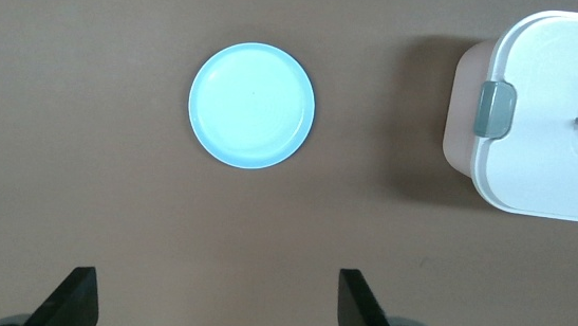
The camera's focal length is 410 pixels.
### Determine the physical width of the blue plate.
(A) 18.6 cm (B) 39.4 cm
(A) 18.6 cm

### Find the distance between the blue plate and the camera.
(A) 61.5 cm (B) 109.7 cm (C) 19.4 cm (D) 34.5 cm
(A) 61.5 cm

